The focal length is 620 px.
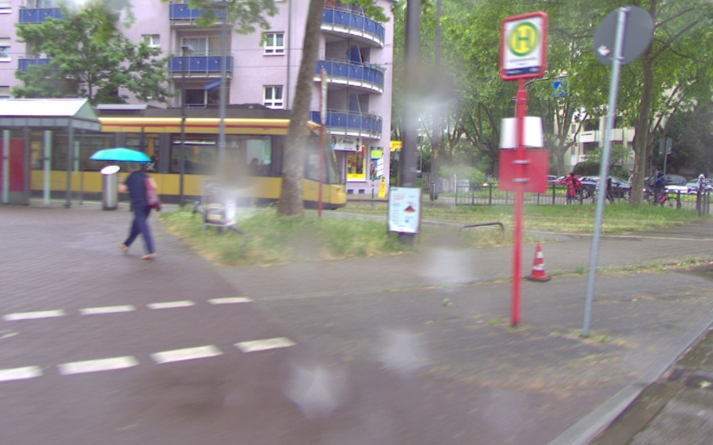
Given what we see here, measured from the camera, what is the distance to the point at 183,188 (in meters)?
19.2

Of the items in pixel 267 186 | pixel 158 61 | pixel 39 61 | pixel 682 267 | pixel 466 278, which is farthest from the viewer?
pixel 39 61

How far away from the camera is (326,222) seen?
44.4ft

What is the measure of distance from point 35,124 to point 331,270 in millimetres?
12233

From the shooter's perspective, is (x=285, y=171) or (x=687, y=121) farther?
(x=687, y=121)

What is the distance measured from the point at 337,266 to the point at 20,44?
32.3 meters

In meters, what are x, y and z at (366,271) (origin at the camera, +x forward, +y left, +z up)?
(9.32, -0.13, -0.70)

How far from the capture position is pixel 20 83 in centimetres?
3365

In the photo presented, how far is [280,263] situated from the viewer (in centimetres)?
984

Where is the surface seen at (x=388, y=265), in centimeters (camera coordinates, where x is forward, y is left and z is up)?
(986, -48, -65)

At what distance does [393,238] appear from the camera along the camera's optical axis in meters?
12.1

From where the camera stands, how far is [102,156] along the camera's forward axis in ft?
30.4

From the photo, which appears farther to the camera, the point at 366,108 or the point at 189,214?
the point at 366,108

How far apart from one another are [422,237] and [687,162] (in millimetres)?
57927

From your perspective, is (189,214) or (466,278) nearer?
(466,278)

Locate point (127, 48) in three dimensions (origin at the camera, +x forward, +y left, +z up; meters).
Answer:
(28.51, 11.12, 8.11)

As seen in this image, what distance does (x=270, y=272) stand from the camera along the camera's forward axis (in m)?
9.01

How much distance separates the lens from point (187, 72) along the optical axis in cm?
3198

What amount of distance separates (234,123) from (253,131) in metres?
0.66

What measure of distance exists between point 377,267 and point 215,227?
14.4 ft

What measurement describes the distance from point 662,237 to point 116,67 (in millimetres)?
28317

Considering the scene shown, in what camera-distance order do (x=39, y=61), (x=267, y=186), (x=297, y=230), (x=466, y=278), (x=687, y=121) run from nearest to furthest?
(x=466, y=278)
(x=297, y=230)
(x=267, y=186)
(x=39, y=61)
(x=687, y=121)

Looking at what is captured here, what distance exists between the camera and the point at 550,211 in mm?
23574
